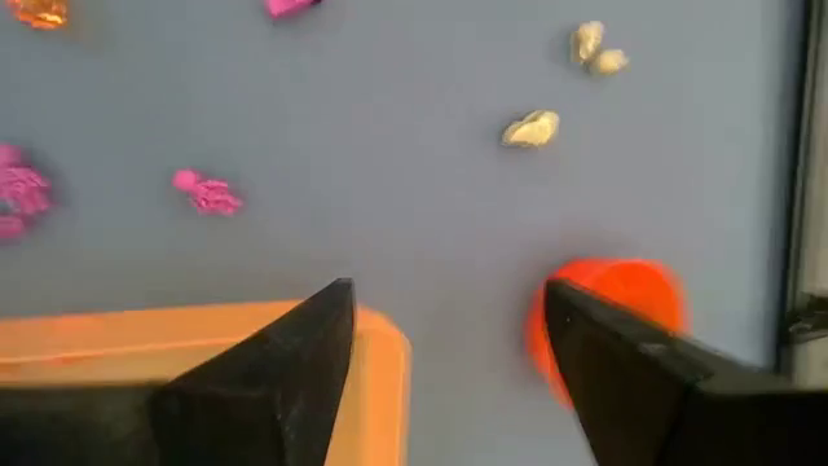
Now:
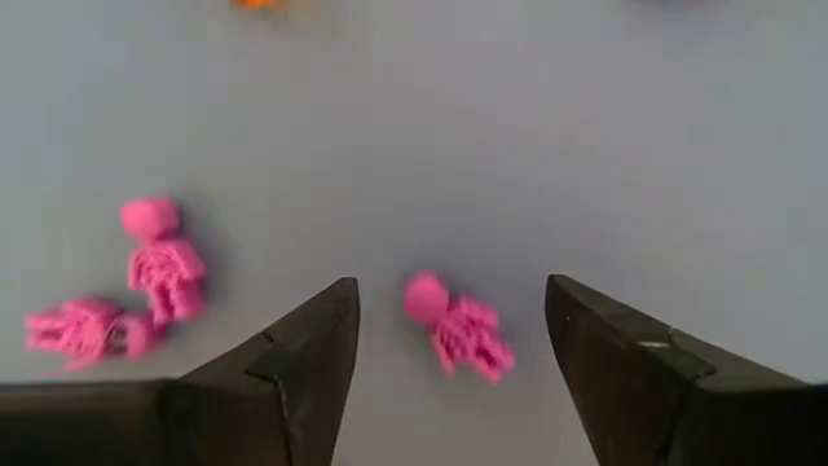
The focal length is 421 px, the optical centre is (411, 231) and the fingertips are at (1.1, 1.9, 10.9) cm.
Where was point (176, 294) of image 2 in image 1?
[28, 197]
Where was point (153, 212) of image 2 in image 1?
[3, 151]
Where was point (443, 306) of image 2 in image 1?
[193, 181]
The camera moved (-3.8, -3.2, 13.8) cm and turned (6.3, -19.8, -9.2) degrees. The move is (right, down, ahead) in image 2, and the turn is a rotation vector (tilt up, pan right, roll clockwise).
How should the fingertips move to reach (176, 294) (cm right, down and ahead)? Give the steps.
Same point in image 1: (28, 197)
Lens distortion: small
Corrected for the turn = (28, 197) rotated by (-6.3, 19.8, 9.2) degrees = (243, 208)
Parallax in y = 208 − 294 = -86 px
Pixels from centre = 208 − 231 = -23 px
Depth = (focal length × move down − pixels from centre × move ahead) ÷ parallax = (421 × (-3.2) − (-23) × 13.8) ÷ (-86) = (-1347.2 − (-317.4)) ÷ (-86) = -1029.8 ÷ (-86) = 12.0 cm
Right of the camera = (x − centre x) × depth ÷ focal length = (176 − 411) × 12.0 ÷ 421 = -6.7 cm
Down from the camera = (y − centre y) × depth ÷ focal length = (294 − 231) × 12.0 ÷ 421 = 1.8 cm
Offset = (right, down, depth) − fingertips = (-6.7, 1.8, 12.0) − (1.1, 1.9, 10.9) = (-7.8, -0.1, 1.1) cm
Would the fingertips close on that exact spot? no
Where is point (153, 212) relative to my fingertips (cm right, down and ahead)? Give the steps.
Same point in image 1: (3, 151)
Lens distortion: small
Corrected for the turn = (3, 151) rotated by (-6.3, 19.8, 9.2) degrees = (235, 170)
Parallax in x = 235 − 153 = 82 px
Pixels from centre = 235 − 411 = -176 px
Depth = (focal length × move right − pixels from centre × move ahead) ÷ parallax = (421 × (-3.8) − (-176) × 13.8) ÷ 82 = (-1599.8 − (-2428.8)) ÷ 82 = 829 ÷ 82 = 10.1 cm
Right of the camera = (x − centre x) × depth ÷ focal length = (153 − 411) × 10.1 ÷ 421 = -6.2 cm
Down from the camera = (y − centre y) × depth ÷ focal length = (212 − 231) × 10.1 ÷ 421 = -0.5 cm
Offset = (right, down, depth) − fingertips = (-6.2, -0.5, 10.1) − (1.1, 1.9, 10.9) = (-7.3, -2.4, -0.8) cm
Would the fingertips close on that exact spot? no
